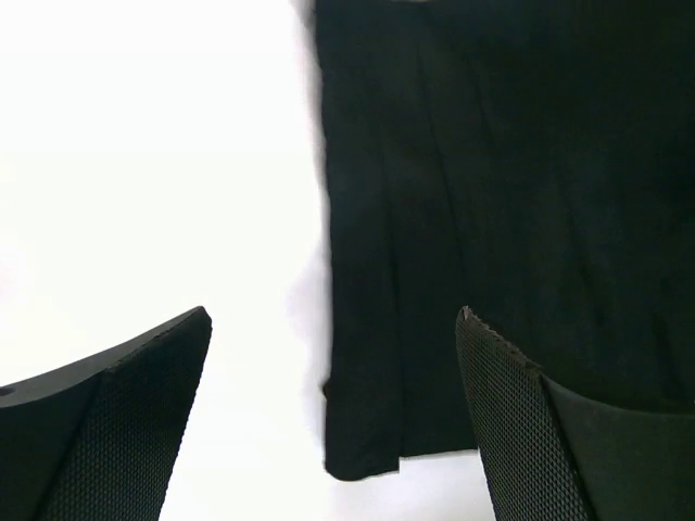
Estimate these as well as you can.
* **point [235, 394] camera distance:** 35 centimetres
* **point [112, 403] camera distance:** 9 centimetres
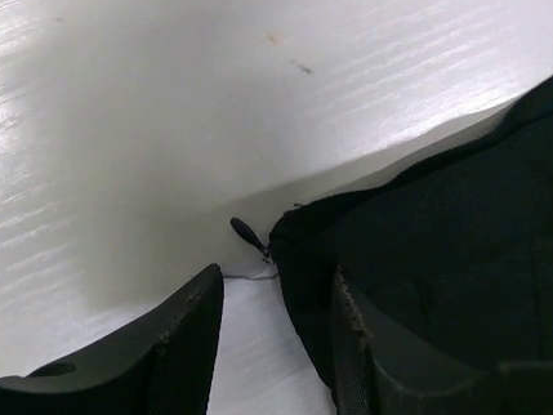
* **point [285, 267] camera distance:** 16 centimetres
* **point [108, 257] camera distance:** 14 centimetres
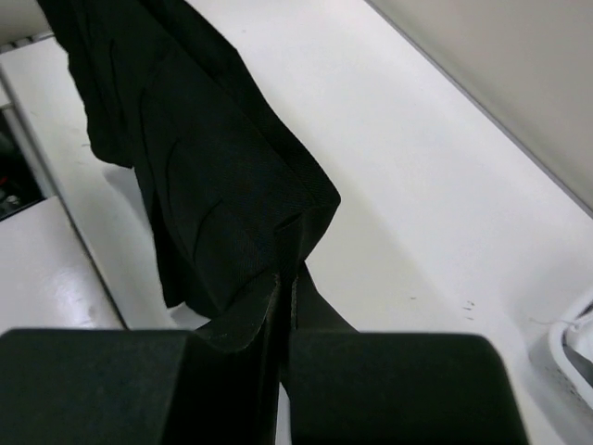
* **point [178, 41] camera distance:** 21 centimetres
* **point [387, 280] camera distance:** 53 centimetres
